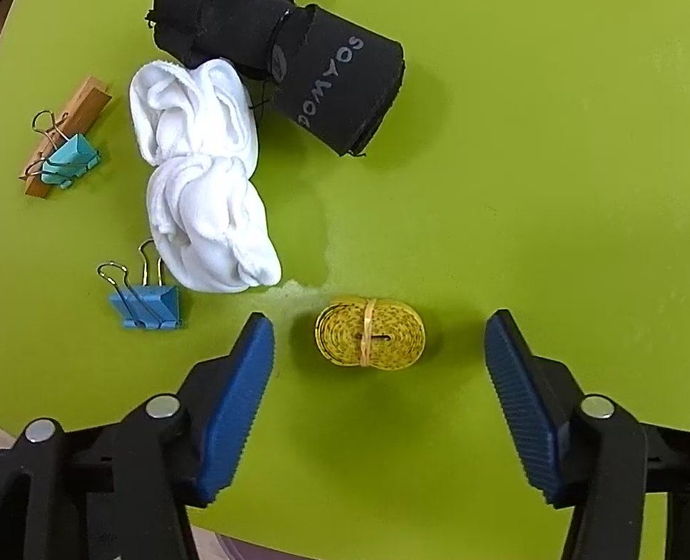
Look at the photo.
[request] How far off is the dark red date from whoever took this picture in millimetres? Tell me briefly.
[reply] I don't see a dark red date.
[request] So how far away from us is the surface at (128, 151) in this picture in millimetres? Tell me briefly.
[reply] Somewhere near 155mm.
[request] Can the camera see the yellow tape coil right now?
[reply] yes
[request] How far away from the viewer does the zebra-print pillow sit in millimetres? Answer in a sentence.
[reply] I can't answer that: there isn't a zebra-print pillow in the photo.
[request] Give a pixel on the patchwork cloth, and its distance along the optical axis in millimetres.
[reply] I can't tell, because I don't see any patchwork cloth.
